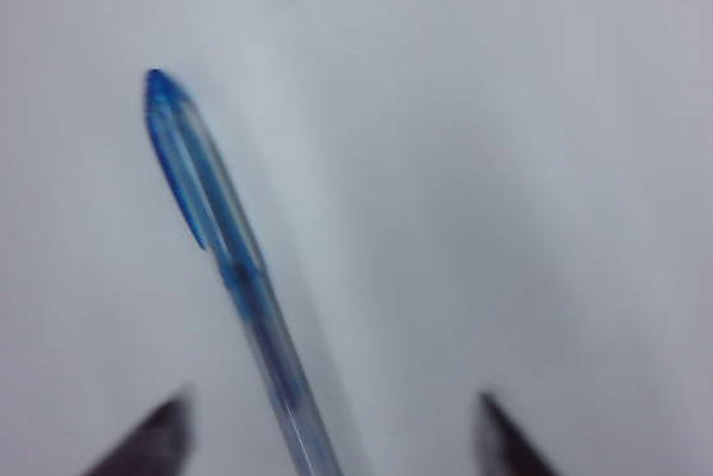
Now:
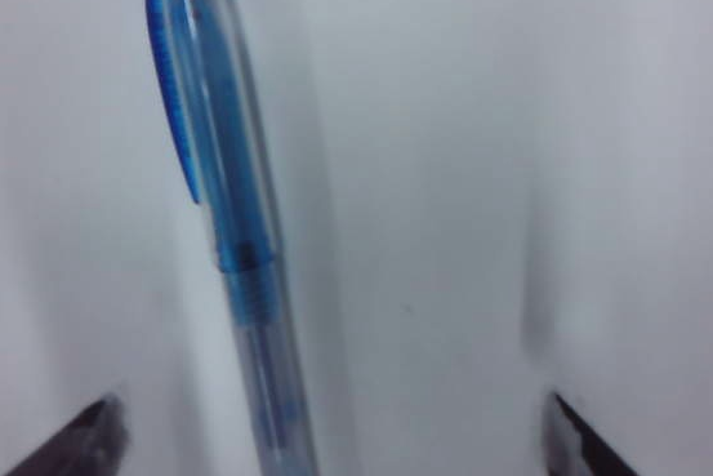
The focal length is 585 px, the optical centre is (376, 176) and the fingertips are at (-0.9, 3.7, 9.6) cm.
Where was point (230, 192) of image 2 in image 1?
[221, 235]
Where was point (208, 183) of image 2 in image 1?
[207, 233]
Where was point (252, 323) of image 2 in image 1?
[254, 320]
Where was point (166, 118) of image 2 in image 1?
[174, 195]
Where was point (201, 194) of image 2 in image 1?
[204, 241]
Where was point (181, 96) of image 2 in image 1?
[179, 179]
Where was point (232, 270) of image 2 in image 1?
[233, 285]
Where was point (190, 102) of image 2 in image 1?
[185, 182]
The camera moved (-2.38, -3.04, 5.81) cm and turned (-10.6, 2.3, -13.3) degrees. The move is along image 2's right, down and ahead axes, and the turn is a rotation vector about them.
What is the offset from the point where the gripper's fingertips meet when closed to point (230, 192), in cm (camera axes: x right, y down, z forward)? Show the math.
In image 1: (221, 235)
Lens distortion: small
Without the rotation = (221, 235) rotated by (10.6, -2.3, 13.3) degrees = (198, 87)
Disparity in y = 87 - 192 = -105 px
Pixels from centre = 87 - 176 = -89 px
Depth = (focal length * move down - pixels from centre * move ahead) / disparity = (585 * (-3.04) - (-89) * 5.81) / (-105) = (-1778.4 - (-517.09)) / (-105) = -1261.31 / (-105) = 12.0 cm
Right of the camera = (x - centre x) * depth / focal length = (230 - 376) * 12.0 / 585 = -3.0 cm
Down from the camera = (y - centre y) * depth / focal length = (192 - 176) * 12.0 / 585 = 0.3 cm
From the fingertips = (right, down, depth) - fingertips = (-3.0, 0.3, 12.0) - (-0.9, 3.7, 9.6) = (-2.1, -3.4, 2.4) cm
Between the fingers? no
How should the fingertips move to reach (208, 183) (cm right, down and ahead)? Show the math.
In image 1: (207, 233)
Lens distortion: small
Without the rotation = (207, 233) rotated by (10.6, -2.3, 13.3) degrees = (184, 81)
Disparity in y = 81 - 183 = -102 px
Pixels from centre = 81 - 176 = -95 px
Depth = (focal length * move down - pixels from centre * move ahead) / disparity = (585 * (-3.04) - (-95) * 5.81) / (-102) = (-1778.4 - (-551.95)) / (-102) = -1226.45 / (-102) = 12.0 cm
Right of the camera = (x - centre x) * depth / focal length = (208 - 376) * 12.0 / 585 = -3.4 cm
Down from the camera = (y - centre y) * depth / focal length = (183 - 176) * 12.0 / 585 = 0.1 cm
From the fingertips = (right, down, depth) - fingertips = (-3.4, 0.1, 12.0) - (-0.9, 3.7, 9.6) = (-2.5, -3.6, 2.4) cm
Between the fingers? no
